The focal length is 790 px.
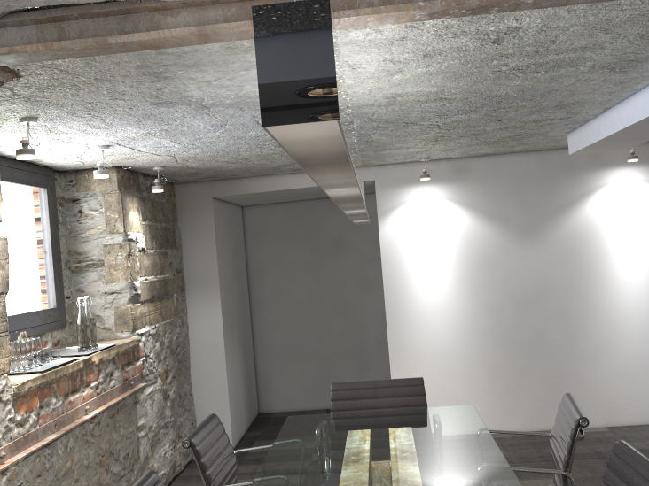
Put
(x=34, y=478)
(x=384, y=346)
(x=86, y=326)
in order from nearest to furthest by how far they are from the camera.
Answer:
(x=34, y=478) → (x=86, y=326) → (x=384, y=346)

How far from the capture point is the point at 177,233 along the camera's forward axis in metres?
6.12

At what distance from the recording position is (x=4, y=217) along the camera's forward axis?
163 inches

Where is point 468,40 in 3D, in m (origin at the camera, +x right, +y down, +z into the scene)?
(0.46, -0.65, 2.55)

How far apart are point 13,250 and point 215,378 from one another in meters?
2.41

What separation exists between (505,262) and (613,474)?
3.71 m

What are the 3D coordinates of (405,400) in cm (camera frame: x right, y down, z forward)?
(40, 79, 392)

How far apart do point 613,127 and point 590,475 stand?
84.3 inches

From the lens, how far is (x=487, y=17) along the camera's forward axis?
2305 mm

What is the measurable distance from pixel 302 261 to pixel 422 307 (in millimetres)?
1760

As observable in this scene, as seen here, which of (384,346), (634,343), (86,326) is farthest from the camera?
(384,346)

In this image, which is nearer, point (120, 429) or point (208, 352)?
point (120, 429)

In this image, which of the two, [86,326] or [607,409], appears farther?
[607,409]

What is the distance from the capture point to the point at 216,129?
385cm

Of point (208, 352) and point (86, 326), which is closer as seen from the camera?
point (86, 326)

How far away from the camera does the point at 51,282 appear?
182 inches

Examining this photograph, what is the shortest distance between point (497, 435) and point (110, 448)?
307 cm

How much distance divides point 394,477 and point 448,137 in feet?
8.72

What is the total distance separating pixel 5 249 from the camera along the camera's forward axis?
3.25 m

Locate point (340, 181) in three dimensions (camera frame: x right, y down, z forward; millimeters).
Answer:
(28, -107, 1357)

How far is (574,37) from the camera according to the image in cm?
263

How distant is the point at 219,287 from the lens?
6.22m

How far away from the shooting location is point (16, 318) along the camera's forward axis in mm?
4096
